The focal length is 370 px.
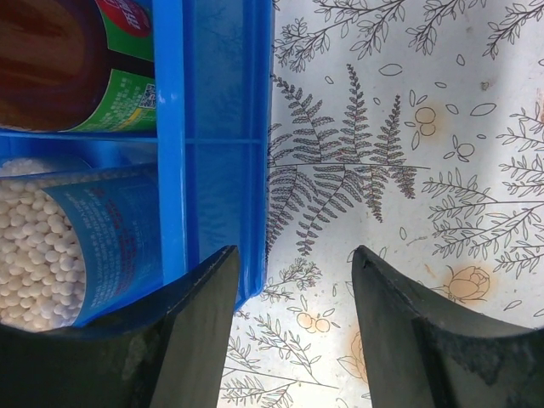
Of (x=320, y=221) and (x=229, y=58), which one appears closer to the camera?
(x=229, y=58)

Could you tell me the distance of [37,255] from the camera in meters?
0.121

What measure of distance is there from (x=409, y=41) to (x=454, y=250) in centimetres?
10.0

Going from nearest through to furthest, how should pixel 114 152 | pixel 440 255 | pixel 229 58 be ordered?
pixel 229 58 < pixel 440 255 < pixel 114 152

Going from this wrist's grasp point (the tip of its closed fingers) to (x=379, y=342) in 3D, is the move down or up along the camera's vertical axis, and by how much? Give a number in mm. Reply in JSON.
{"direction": "down", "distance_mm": 18}

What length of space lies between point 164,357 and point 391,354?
0.172 feet

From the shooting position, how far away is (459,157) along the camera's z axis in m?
0.164

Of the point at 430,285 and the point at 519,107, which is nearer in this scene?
the point at 519,107

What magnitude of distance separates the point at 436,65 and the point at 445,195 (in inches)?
2.34

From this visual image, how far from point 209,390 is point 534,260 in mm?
150

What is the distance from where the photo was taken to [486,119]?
0.517ft

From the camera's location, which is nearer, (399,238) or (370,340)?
(370,340)

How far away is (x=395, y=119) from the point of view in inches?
6.76

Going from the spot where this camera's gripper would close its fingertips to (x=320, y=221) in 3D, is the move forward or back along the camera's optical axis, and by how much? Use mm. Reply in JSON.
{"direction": "forward", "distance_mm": 44}

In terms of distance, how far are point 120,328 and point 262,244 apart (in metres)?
0.129

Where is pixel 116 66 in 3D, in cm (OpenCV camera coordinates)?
(-4.9, -4.4, 12.1)

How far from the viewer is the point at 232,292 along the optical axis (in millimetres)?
137

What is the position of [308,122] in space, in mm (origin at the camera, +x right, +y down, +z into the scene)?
(19, -41, 187)

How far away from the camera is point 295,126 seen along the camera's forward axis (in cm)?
19.0

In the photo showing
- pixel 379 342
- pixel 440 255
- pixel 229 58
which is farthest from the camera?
pixel 440 255

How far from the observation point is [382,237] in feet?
0.599

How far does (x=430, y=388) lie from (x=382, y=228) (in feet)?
0.415

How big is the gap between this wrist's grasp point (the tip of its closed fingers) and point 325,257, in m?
0.051

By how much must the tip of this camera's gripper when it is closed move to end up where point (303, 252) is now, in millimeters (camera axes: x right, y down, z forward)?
(8, 7, 50)

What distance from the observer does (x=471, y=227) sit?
167 millimetres

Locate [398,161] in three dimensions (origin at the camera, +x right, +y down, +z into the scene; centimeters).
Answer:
(6.1, -2.1, 17.4)

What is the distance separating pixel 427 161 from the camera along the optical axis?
16.9 cm
